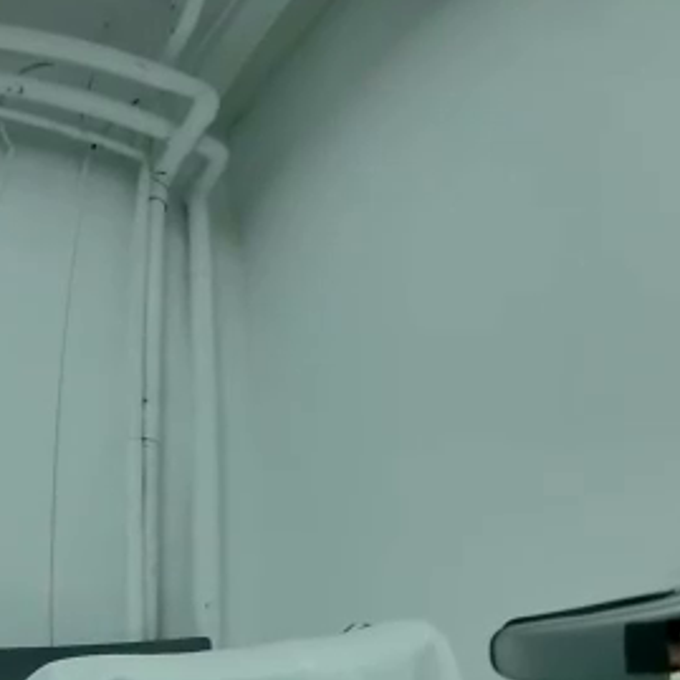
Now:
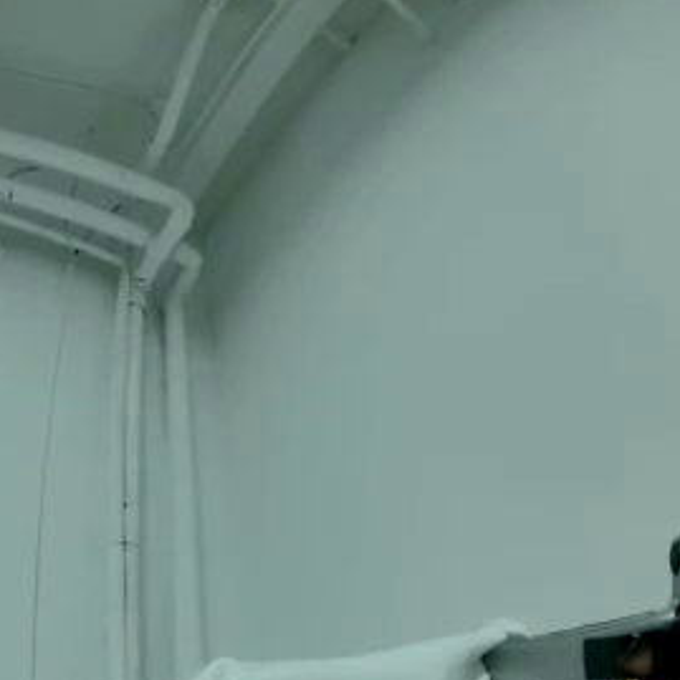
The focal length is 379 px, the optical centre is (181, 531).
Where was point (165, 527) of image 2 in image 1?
[186, 425]
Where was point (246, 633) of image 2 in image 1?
[265, 537]
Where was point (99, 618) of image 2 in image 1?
[118, 513]
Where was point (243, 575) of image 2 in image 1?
[265, 478]
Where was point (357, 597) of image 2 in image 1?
[381, 500]
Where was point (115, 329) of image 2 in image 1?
[134, 224]
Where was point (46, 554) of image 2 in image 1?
[65, 449]
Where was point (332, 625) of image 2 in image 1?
[353, 528]
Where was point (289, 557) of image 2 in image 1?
[312, 459]
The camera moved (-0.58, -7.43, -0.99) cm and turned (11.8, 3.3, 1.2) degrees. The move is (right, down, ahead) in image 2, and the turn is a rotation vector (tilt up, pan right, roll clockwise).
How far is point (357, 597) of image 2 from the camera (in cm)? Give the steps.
In image 1: (381, 500)
Lens distortion: too large to triangulate
Estimated depth ~ 92.0 cm
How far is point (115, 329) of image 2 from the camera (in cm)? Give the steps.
In image 1: (134, 224)
Lens distortion: too large to triangulate
Estimated depth ~ 132.5 cm
